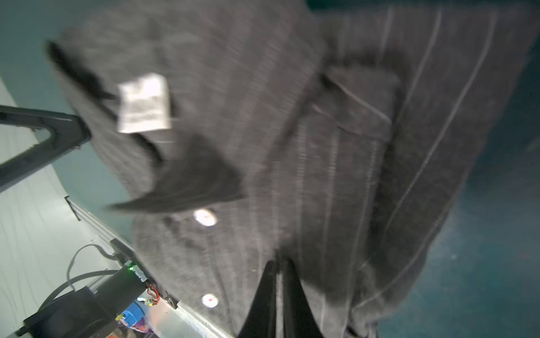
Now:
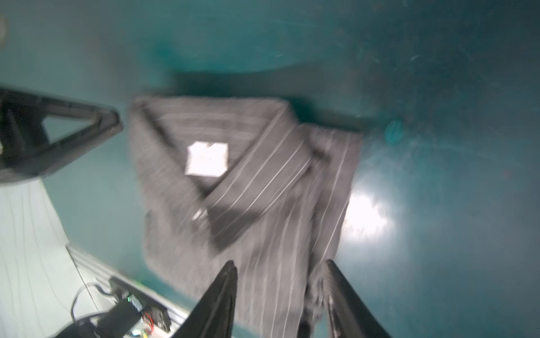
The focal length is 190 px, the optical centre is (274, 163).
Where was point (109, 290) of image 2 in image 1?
[112, 252]
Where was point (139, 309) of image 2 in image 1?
[143, 280]
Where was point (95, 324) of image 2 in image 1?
[94, 292]
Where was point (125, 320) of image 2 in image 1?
[127, 290]
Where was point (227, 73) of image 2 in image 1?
out of view
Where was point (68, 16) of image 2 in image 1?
out of view
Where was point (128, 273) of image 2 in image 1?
[129, 240]
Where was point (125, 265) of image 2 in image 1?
[126, 232]
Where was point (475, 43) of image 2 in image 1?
out of view
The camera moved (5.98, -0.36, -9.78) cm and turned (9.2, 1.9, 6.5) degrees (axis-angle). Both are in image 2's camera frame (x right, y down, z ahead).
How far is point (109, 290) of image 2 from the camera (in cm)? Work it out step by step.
Match in image 1: (112, 252)
Lens distortion: small, but non-square pixels can throw off triangulation
Depth by eye ≈ 51.5 cm
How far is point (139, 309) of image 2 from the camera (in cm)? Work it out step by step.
Match in image 1: (143, 280)
Lens distortion: small, but non-square pixels can throw off triangulation
Depth by eye ≈ 42.1 cm
